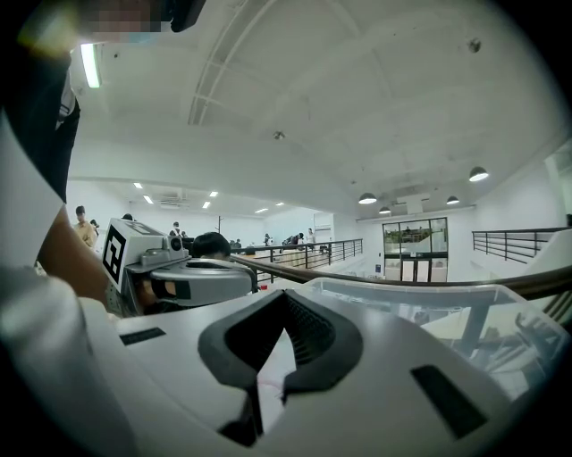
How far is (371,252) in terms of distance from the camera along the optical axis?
250.25 inches

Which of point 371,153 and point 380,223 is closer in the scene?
point 371,153

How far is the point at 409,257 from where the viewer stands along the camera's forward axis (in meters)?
5.253

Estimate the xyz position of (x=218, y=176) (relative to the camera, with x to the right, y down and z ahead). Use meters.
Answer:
(-1.323, -0.945, 2.369)

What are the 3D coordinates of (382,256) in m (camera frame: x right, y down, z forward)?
(5.127, 1.704, 6.130)

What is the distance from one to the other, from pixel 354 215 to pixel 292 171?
13.486 ft

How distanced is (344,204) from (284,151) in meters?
3.379

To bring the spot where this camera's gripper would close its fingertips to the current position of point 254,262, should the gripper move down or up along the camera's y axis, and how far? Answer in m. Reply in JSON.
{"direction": "down", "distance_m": 0.275}

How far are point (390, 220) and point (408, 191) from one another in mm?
1791

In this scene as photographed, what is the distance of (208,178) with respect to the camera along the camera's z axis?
226.3cm

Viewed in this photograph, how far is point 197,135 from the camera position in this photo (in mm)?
2006

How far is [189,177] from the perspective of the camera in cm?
203.6

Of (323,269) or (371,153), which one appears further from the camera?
(323,269)

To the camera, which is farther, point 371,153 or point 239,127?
point 371,153

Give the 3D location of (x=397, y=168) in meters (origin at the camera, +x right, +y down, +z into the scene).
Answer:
(3.786, -1.931, 3.611)

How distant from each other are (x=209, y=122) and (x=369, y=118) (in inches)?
129.83

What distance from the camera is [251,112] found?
2074 millimetres

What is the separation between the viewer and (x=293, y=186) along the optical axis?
3525mm

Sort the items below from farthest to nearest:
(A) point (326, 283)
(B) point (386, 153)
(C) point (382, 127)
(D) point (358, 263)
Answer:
(D) point (358, 263), (B) point (386, 153), (C) point (382, 127), (A) point (326, 283)

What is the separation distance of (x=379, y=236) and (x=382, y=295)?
7547 mm

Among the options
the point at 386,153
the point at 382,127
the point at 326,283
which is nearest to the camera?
the point at 326,283

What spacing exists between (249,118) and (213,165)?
1190 millimetres

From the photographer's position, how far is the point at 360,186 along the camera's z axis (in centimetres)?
500.8

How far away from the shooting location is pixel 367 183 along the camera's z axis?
4769mm

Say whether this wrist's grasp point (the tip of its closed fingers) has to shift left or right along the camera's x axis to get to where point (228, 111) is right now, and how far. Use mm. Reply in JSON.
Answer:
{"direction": "left", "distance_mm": 1074}

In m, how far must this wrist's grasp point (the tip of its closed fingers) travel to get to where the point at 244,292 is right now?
0.040

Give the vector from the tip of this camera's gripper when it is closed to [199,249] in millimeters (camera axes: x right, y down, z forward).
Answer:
(-461, 82, 539)
